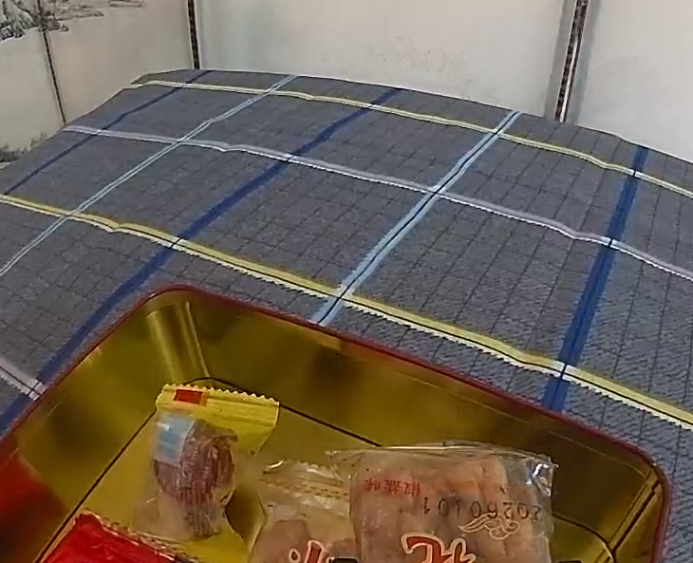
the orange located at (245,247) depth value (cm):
orange not found
